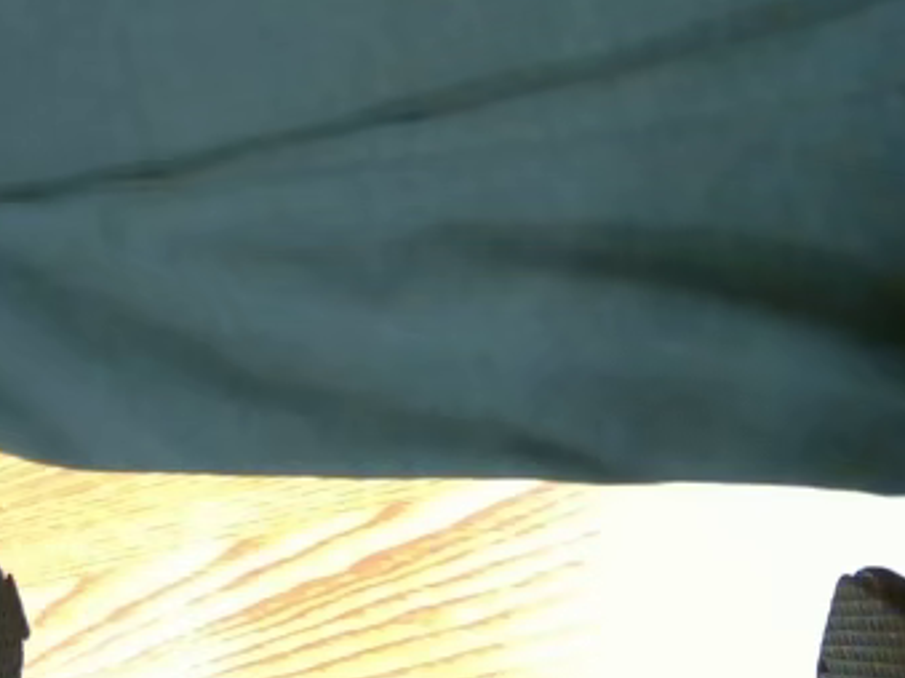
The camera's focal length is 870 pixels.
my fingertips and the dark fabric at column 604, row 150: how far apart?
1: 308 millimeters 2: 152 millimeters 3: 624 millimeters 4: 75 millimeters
2
